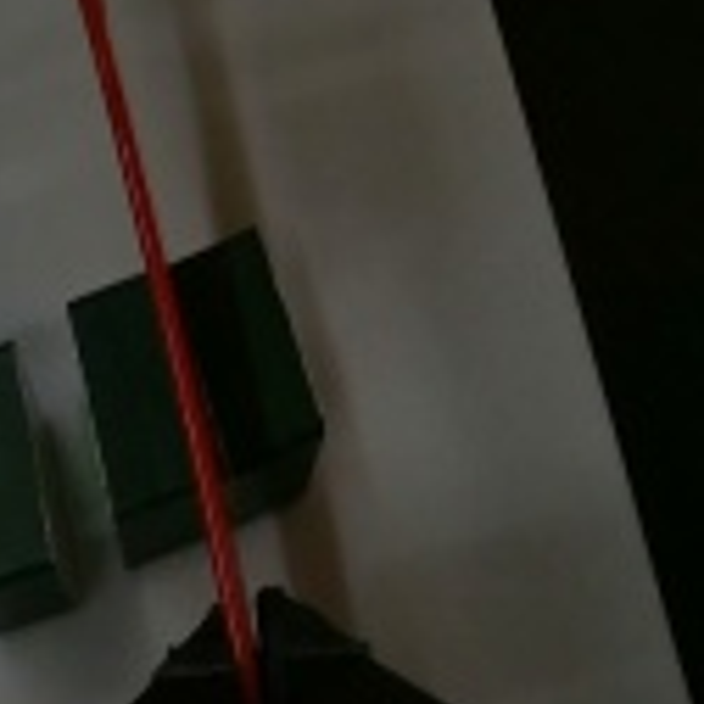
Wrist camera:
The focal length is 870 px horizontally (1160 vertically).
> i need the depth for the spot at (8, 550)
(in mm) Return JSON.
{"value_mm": 141}
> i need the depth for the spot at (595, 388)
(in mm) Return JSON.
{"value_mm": 203}
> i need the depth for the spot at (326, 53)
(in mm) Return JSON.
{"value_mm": 218}
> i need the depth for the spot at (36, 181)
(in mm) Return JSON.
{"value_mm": 198}
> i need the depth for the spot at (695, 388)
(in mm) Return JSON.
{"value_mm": 207}
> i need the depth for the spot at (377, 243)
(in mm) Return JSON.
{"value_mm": 206}
